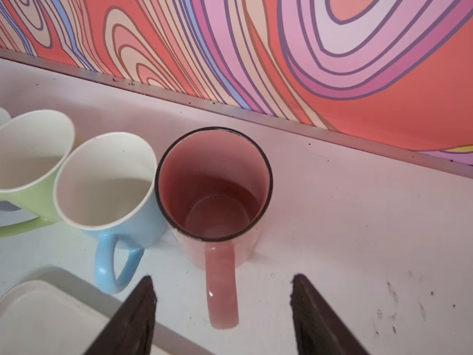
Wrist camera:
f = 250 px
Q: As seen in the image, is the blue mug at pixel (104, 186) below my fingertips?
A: no
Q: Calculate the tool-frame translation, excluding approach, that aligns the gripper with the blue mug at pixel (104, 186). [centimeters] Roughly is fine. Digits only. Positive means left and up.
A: +11, -5
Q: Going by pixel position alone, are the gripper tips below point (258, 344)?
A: no
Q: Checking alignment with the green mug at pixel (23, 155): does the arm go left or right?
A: left
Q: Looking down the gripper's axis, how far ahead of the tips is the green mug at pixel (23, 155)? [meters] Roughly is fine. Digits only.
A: 0.15
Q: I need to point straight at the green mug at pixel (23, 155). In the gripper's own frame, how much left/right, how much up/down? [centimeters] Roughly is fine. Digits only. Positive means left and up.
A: +19, -3
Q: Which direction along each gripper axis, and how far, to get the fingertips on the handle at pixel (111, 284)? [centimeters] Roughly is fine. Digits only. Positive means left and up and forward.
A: +7, -7, +6
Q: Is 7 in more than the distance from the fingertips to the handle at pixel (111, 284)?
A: yes
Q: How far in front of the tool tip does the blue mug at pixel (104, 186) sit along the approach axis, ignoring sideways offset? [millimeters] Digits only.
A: 142
